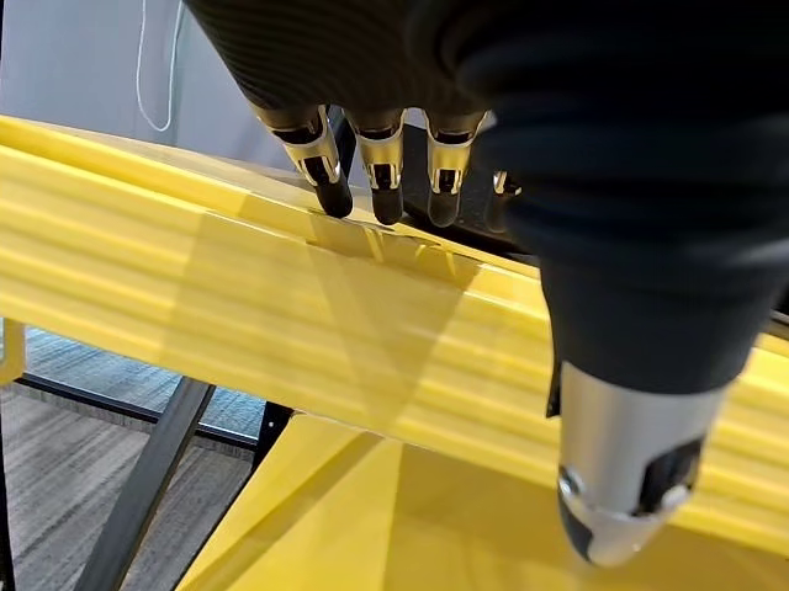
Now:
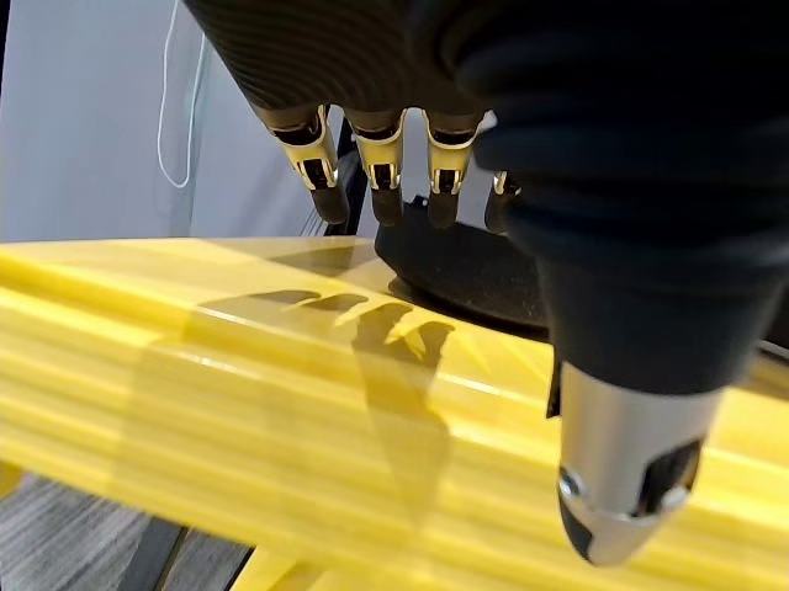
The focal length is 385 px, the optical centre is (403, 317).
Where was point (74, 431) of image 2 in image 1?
[92, 287]
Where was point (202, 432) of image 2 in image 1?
[214, 287]
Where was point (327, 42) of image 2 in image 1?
on the gripper
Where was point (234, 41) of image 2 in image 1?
on the gripper
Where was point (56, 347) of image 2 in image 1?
[73, 204]
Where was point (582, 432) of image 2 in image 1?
on the gripper
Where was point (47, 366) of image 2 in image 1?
[65, 223]
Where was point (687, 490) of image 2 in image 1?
on the gripper
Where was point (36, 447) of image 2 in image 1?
[54, 304]
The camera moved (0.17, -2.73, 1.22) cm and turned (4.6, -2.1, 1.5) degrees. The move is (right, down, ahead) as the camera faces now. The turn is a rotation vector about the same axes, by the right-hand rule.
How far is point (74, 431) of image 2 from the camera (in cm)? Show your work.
In image 1: (92, 287)
Lens distortion: small
Without the rotation = (92, 287) rotated by (-4.6, 2.1, -1.5) degrees = (115, 326)
Disparity in y = 326 - 431 = -105 px
Pixels from centre = 326 - 317 = 9 px
Depth = (focal length · move down - pixels from centre · move ahead) / disparity = (385 · (-2.73) - 9 · 1.22) / (-105) = (-1051.05 - 10.98) / (-105) = -1062.03 / (-105) = 10.1 cm
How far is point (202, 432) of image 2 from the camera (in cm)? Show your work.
In image 1: (214, 287)
Lens distortion: small
Without the rotation = (214, 287) rotated by (-4.6, 2.1, -1.5) degrees = (231, 323)
Disparity in y = 323 - 432 = -109 px
Pixels from centre = 323 - 317 = 6 px
Depth = (focal length · move down - pixels from centre · move ahead) / disparity = (385 · (-2.73) - 6 · 1.22) / (-109) = (-1051.05 - 7.32) / (-109) = -1058.37 / (-109) = 9.7 cm
